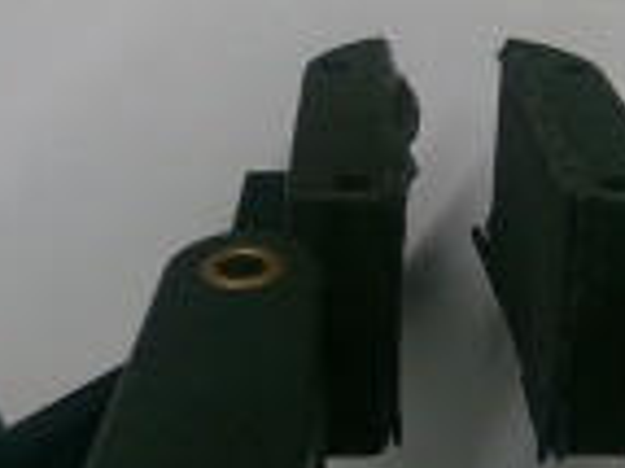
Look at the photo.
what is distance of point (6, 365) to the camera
4.7 inches
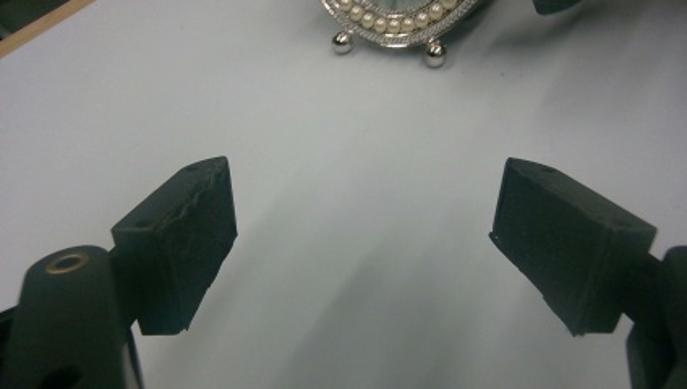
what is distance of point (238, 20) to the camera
10.2 inches
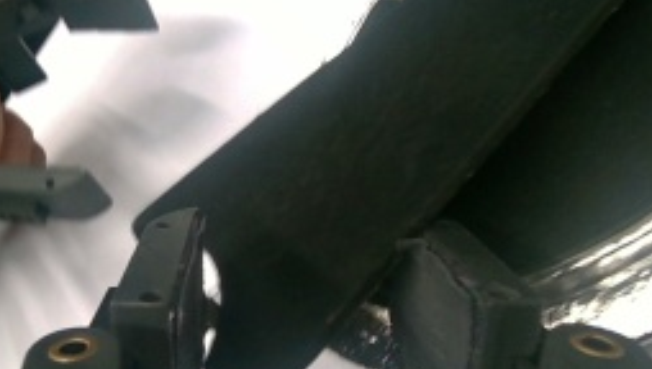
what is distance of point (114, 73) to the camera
12.0 inches
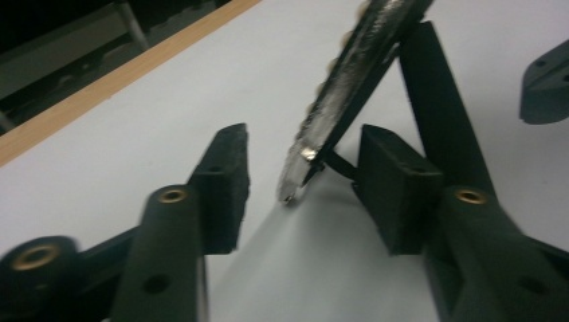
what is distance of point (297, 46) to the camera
14.1 inches
